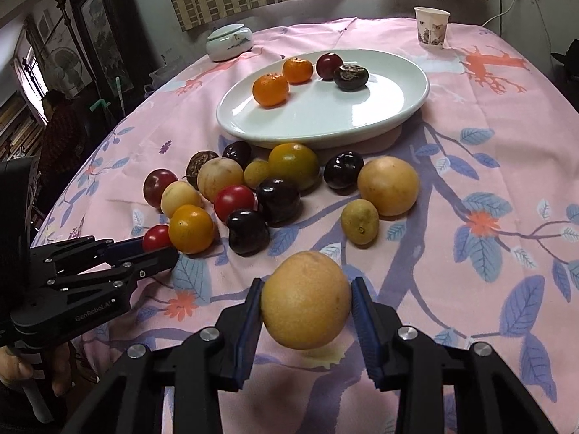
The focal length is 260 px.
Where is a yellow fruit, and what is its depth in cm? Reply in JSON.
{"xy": [307, 293], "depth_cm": 10.0}
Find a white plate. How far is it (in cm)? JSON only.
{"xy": [318, 114], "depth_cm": 27.4}
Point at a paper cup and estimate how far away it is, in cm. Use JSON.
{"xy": [430, 20], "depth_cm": 33.4}
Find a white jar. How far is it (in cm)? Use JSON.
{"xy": [228, 40], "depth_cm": 53.3}
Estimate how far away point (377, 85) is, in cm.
29.3
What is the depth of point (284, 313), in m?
0.098
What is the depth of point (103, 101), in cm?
125.6
